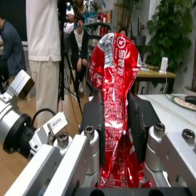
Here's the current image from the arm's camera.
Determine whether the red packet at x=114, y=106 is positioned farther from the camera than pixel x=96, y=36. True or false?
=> False
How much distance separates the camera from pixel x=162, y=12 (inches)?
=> ~100.0 inches
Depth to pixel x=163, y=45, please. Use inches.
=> ~96.1 inches
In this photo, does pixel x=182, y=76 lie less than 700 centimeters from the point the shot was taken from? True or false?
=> True
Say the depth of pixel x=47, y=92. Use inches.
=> ~50.0 inches
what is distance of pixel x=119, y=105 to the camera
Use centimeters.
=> ~10.7 centimeters
